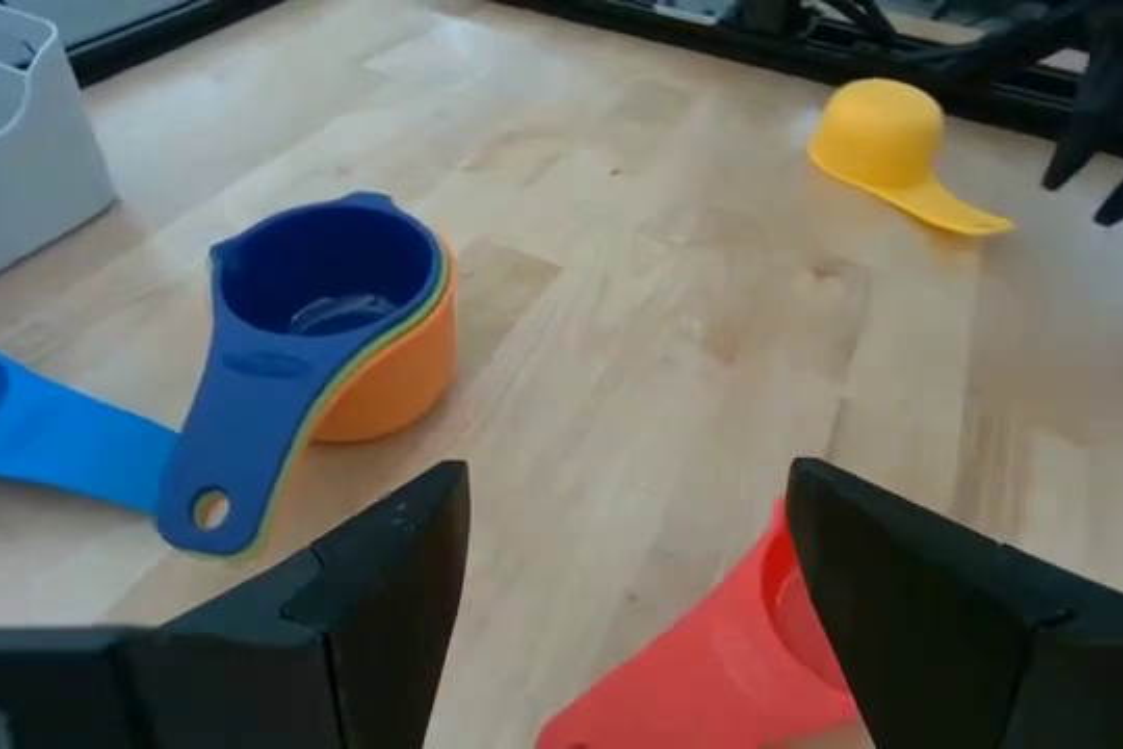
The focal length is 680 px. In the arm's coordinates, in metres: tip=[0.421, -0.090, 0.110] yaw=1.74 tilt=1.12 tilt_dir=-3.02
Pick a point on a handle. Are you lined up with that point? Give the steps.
Handle: at (666, 683)
Going straight down, the gripper lands at: (564, 714)
Offset right in the picture ≈ 0.026 m
Offset up in the picture ≈ 0.006 m
Picture right, in the arm's axes = (cos(yaw), sin(yaw)) = (cos(1.74), sin(1.74)) = (-0.168, 0.986)
Picture up, in the arm's axes = (-sin(yaw), cos(yaw)) = (-0.986, -0.168)
Move = offset right * picture right + offset up * picture up = 0.026 * (-0.168, 0.986) + 0.006 * (-0.986, -0.168) = (-0.010, 0.025) m
Goal = tip + move = (0.421, -0.090) + (-0.010, 0.025) = (0.411, -0.065) m
Distance to move = sqrt((-0.010)^2 + 0.025^2) = 0.027 m
Lined up (within 0.02 m)? 0.027 >= 0.02, so no
